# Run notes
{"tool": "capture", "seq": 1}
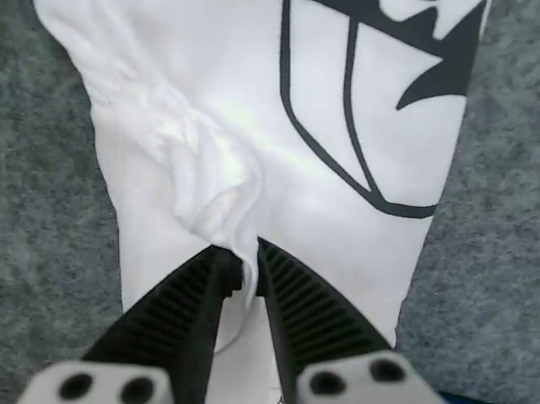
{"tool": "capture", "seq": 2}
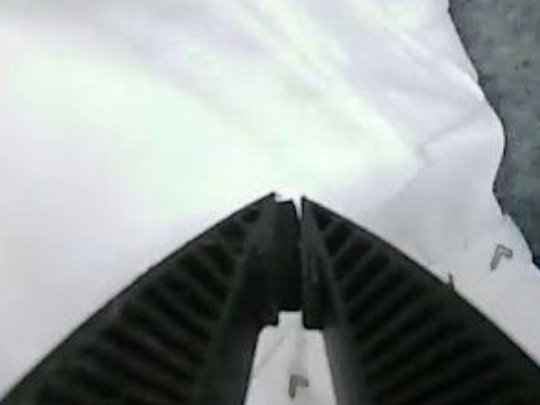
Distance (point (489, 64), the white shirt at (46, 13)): 84 millimetres.
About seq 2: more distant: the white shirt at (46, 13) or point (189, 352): The white shirt at (46, 13).
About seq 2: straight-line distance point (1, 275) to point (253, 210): 53 millimetres.
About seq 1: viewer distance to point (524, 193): 142 millimetres.
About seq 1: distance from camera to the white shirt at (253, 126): 127 millimetres.
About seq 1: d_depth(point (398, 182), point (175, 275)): 23 millimetres.
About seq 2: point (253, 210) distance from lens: 130 millimetres.
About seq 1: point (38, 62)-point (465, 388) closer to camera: Point (38, 62).
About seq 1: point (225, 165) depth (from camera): 130 millimetres.
